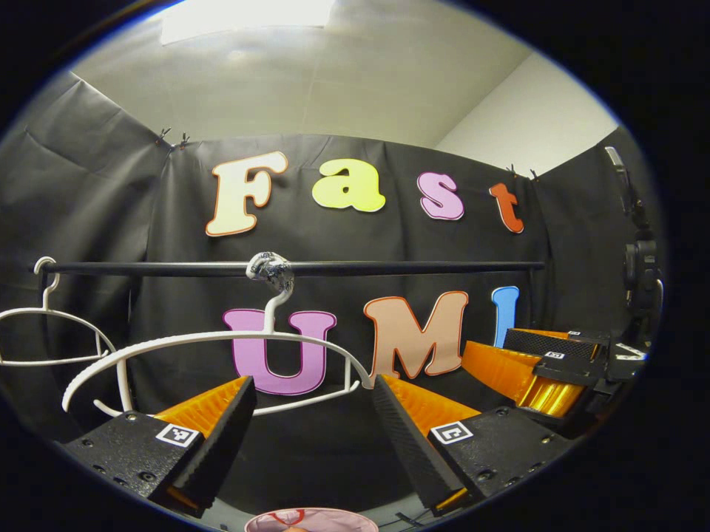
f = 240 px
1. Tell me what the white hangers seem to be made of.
Most likely plastic.
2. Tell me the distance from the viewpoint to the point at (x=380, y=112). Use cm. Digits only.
149.2
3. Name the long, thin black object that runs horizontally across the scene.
It is a rail for hanging clothes.
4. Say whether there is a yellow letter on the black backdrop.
Yes, there is a yellow letter "a" on the backdrop.
